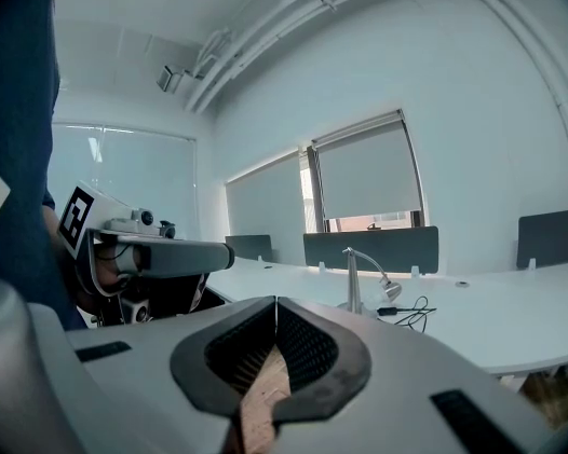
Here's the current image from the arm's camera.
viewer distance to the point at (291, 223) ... 1.48 m
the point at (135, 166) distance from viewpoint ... 1.40 m
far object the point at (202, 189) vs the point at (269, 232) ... the point at (202, 189)
